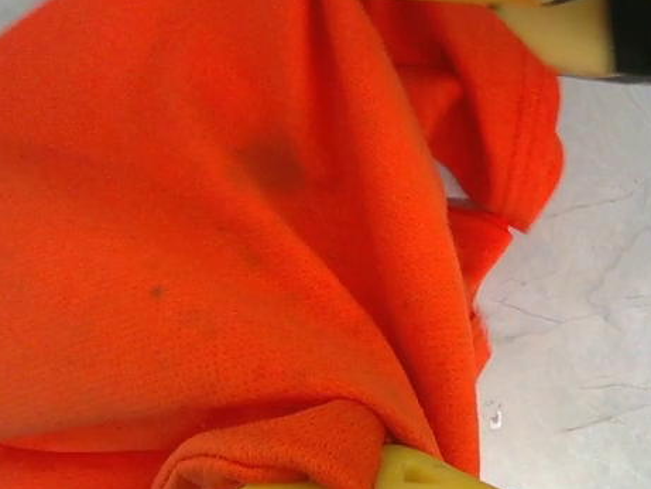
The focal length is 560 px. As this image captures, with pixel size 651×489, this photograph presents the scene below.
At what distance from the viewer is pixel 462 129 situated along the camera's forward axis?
237 millimetres

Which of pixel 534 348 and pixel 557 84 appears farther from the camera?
pixel 534 348

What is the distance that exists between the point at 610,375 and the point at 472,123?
0.135 metres

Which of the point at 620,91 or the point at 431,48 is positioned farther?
the point at 620,91

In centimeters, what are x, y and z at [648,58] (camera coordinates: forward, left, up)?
(18.0, -10.8, 6.2)

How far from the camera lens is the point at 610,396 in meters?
0.248

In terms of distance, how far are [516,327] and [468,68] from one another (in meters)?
0.116

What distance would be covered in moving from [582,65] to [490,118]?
1.66 inches

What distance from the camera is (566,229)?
0.259 m

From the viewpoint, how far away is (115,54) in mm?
206

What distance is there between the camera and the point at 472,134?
0.235 m

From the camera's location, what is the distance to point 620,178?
265 millimetres

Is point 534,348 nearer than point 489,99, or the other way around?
point 489,99

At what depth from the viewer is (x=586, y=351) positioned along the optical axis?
0.250 metres

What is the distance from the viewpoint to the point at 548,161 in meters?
0.241

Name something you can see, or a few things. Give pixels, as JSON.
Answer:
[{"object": "orange-red t-shirt", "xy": [161, 212]}]

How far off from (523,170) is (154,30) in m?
0.156

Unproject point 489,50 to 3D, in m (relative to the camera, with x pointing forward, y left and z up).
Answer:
(0.216, -0.064, 0.076)
